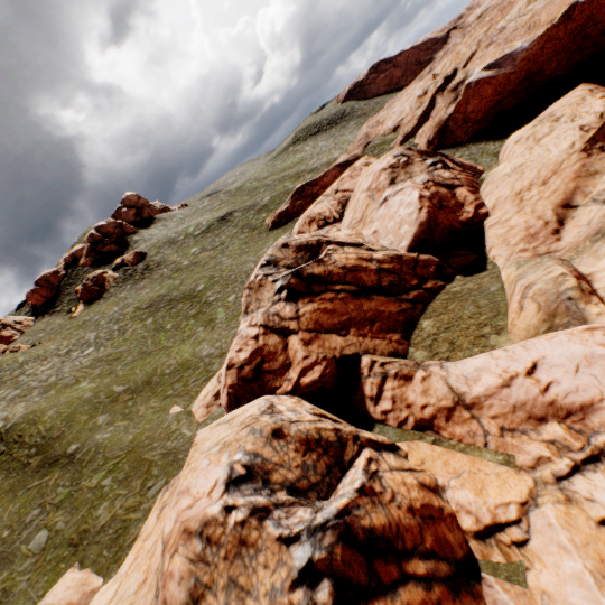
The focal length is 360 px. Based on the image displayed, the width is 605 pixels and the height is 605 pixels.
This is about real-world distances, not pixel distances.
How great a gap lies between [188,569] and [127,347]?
3220 cm

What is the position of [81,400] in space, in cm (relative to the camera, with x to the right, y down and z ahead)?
(-1936, 858, 3114)

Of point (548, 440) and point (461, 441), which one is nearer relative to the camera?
point (548, 440)

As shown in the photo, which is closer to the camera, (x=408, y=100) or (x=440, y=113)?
(x=440, y=113)

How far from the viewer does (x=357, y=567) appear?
10082mm

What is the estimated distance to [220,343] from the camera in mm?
31326

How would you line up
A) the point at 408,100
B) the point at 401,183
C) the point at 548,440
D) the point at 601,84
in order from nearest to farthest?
1. the point at 548,440
2. the point at 401,183
3. the point at 601,84
4. the point at 408,100

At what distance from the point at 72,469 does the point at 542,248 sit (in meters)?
34.5

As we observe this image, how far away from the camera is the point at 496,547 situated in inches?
484

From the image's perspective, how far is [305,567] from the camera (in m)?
9.88

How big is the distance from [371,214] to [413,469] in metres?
23.2

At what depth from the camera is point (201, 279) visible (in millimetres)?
44161

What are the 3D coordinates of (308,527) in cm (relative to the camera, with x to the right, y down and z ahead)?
(18, 678, 1071)

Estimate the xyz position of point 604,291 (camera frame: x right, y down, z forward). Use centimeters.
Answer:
(1395, -48, 1664)

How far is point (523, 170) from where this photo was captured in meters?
26.3

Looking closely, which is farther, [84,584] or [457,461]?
[84,584]

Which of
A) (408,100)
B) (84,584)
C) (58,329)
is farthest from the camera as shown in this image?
(408,100)

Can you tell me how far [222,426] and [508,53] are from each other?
46373 millimetres

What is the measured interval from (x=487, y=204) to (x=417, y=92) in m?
35.1

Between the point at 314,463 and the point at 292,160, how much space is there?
2647 inches

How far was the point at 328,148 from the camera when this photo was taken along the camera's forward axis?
220ft

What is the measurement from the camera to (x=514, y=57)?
38.1 meters

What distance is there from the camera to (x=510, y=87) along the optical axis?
39527 mm
